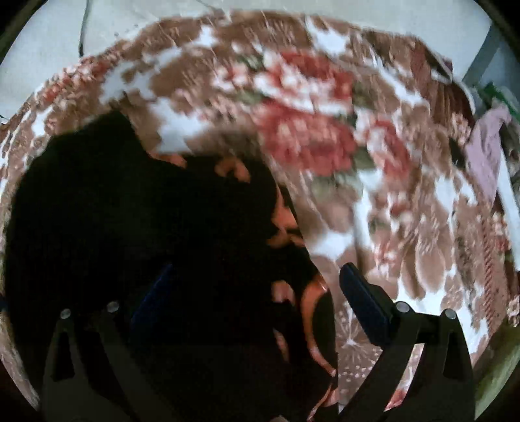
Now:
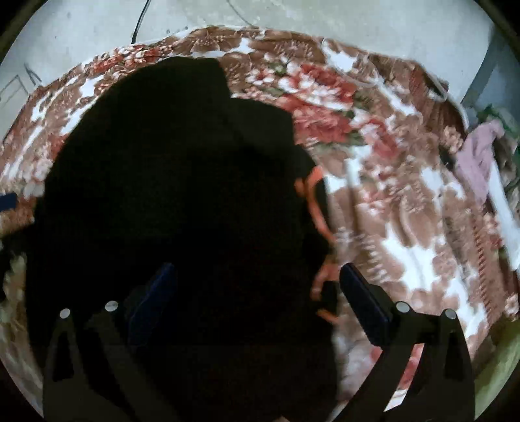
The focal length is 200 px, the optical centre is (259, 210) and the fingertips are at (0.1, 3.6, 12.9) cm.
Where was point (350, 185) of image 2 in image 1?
[359, 243]
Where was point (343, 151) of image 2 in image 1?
[348, 185]
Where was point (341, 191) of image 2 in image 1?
[346, 254]
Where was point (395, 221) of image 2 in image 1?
[406, 273]
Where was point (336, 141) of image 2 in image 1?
[338, 170]
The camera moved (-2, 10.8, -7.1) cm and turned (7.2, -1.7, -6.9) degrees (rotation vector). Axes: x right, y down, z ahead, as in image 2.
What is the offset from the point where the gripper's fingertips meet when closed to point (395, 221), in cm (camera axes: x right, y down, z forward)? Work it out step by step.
Match in image 1: (406, 273)
Lens distortion: too large to triangulate
Depth by eye ≈ 24.4 cm
Right of the camera ≈ 19.8 cm
Down from the camera ≈ 1.7 cm
Offset = (right, down, depth) − fingertips = (19.8, 1.7, 24.4) − (0.1, 3.6, 12.9) = (19.7, -1.9, 11.5) cm
If I closed now, would that point be between the fingertips? no
